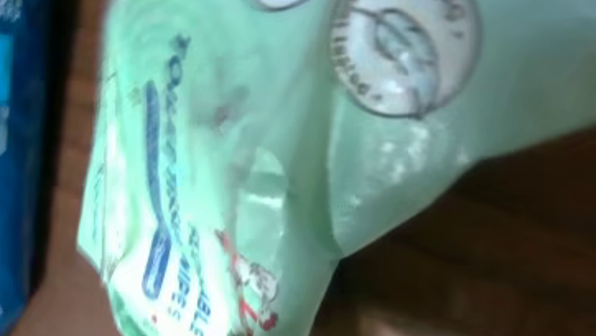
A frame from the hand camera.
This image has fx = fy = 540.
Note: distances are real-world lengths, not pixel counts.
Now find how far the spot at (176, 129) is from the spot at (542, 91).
5.5 centimeters.
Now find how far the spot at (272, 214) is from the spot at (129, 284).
4.5 centimeters.
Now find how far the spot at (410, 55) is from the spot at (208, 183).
3.6 centimeters.
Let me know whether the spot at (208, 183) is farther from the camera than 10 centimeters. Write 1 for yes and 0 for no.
0
